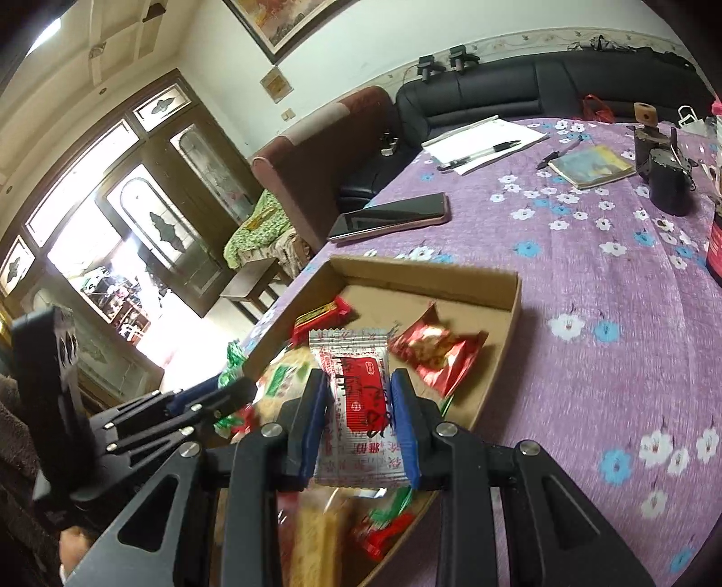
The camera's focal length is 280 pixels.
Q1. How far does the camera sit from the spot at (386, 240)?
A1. It's 33 cm away.

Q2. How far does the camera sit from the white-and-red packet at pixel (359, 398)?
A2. It's 11 cm away.

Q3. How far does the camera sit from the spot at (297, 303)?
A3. It's 28 cm away.

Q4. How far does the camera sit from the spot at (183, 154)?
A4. It's 227 cm away.

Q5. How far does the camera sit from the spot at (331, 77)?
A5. It's 149 cm away.

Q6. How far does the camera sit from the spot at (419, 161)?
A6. It's 46 cm away.

